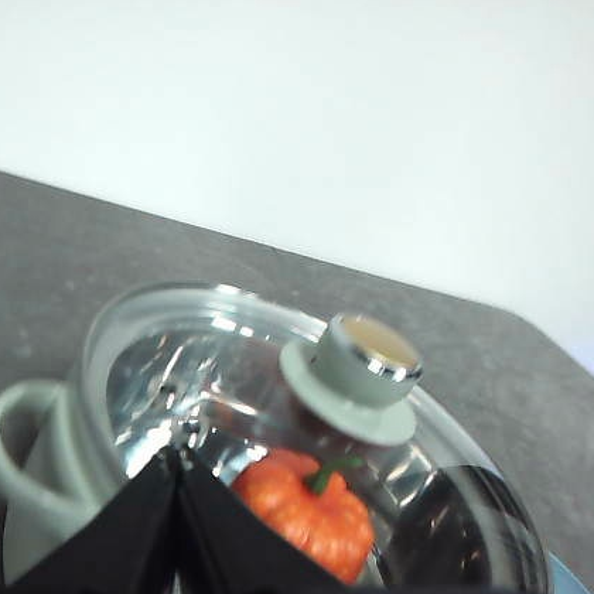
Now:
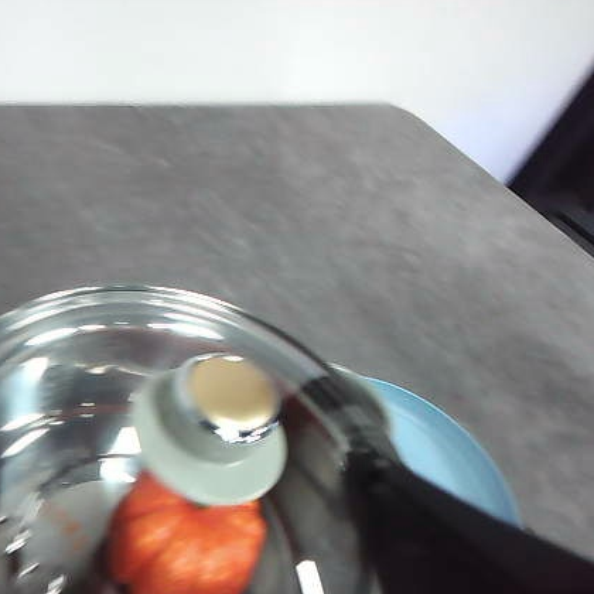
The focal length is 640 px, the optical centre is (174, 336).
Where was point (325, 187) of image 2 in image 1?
[445, 353]
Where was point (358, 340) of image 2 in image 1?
hidden
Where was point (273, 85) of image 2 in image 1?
[404, 265]
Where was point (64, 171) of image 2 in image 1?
[210, 274]
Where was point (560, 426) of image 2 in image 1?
out of view
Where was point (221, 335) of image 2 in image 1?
hidden
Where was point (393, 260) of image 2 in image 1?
[510, 428]
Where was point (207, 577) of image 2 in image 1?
[317, 549]
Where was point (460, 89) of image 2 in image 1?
[585, 318]
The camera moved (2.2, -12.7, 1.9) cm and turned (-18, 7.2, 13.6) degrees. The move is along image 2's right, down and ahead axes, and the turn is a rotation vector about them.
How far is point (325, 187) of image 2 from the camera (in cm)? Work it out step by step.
Same point in image 1: (445, 353)
Lens distortion: small
With the camera's turn undone = (445, 353) rotated by (18, -7.2, -13.6) degrees = (339, 95)
Shift in y = 95 − 187 = -92 px
Pixels from centre = 95 − 336 = -241 px
Depth = (focal length × move down − pixels from centre × move ahead) ÷ shift = (640 × (-12.7) − (-241) × 1.9) ÷ (-92) = (-8128 − (-457.9)) ÷ (-92) = -7670.1 ÷ (-92) = 83.4 cm
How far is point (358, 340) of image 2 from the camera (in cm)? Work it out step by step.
Same point in image 1: hidden, so can't triangulate
Estimated depth ≈ 63.2 cm
